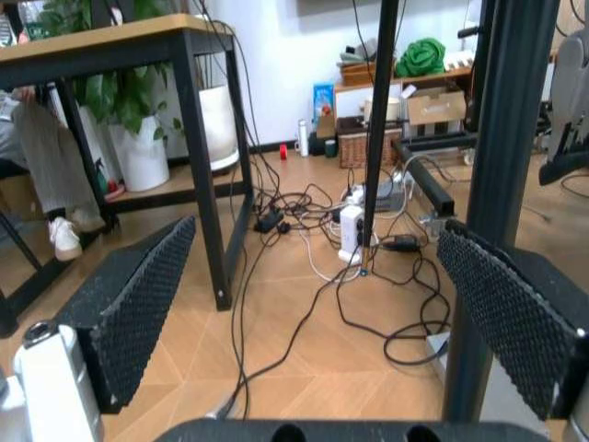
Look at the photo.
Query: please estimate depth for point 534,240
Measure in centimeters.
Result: Point 534,240 sits about 120.8 centimeters away.
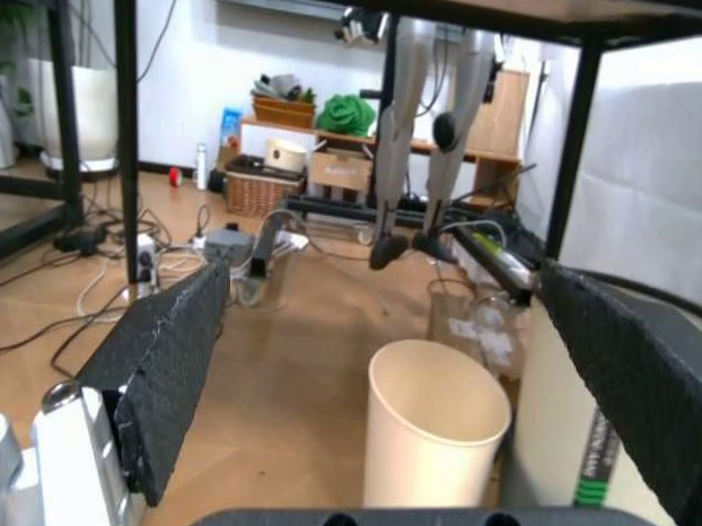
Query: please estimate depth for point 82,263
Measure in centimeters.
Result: Point 82,263 sits about 139.2 centimeters away.
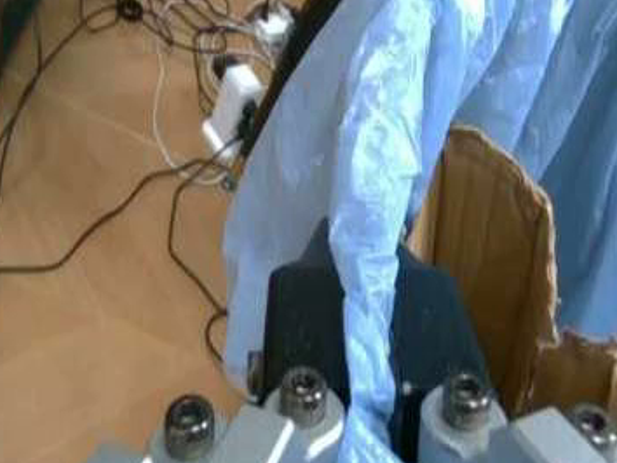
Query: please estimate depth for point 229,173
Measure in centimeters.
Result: Point 229,173 sits about 140.6 centimeters away.
